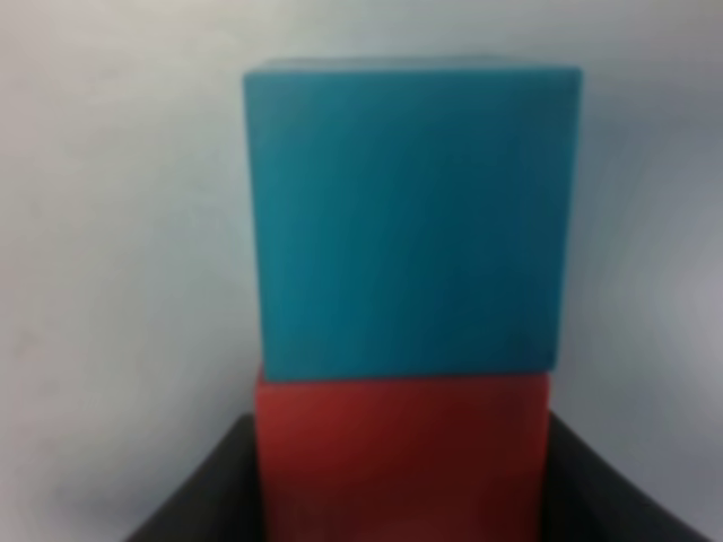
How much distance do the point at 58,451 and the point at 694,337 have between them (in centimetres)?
13.3

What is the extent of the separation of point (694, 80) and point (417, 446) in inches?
3.32

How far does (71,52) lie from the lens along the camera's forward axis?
0.405ft

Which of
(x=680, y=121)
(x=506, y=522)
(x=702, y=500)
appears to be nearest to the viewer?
(x=702, y=500)

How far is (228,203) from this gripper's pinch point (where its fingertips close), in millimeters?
53

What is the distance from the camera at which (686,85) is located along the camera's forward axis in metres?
0.128

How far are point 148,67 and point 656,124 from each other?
0.094 m

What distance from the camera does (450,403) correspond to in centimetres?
10.3

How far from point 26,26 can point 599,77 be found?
102 millimetres

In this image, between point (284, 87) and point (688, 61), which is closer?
point (284, 87)

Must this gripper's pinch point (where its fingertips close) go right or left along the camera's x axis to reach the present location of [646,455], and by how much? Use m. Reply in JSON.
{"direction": "right", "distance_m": 0.038}

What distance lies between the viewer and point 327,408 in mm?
102

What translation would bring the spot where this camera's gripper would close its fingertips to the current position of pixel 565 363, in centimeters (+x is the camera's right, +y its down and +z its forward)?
(4.0, -1.1, 2.4)

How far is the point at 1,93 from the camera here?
123 mm

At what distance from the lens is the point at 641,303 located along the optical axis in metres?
0.141

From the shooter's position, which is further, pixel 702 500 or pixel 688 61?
pixel 688 61

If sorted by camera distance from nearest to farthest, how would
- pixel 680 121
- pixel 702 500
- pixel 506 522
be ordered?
pixel 702 500
pixel 506 522
pixel 680 121

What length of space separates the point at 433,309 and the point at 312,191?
0.023 metres

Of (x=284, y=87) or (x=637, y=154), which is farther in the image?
(x=637, y=154)

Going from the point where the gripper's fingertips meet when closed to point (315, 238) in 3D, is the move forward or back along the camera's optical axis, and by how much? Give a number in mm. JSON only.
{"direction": "back", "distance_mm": 28}

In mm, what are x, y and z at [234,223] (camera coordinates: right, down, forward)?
(-25, -9, 133)

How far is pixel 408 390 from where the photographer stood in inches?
4.00

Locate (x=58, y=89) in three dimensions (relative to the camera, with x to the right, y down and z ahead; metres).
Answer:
(-0.055, -0.033, 0.125)

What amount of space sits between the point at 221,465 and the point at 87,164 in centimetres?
6.3

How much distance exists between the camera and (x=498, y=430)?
0.105m

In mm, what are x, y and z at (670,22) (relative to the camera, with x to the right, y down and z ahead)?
(55, -45, 124)

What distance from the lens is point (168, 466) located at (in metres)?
0.106
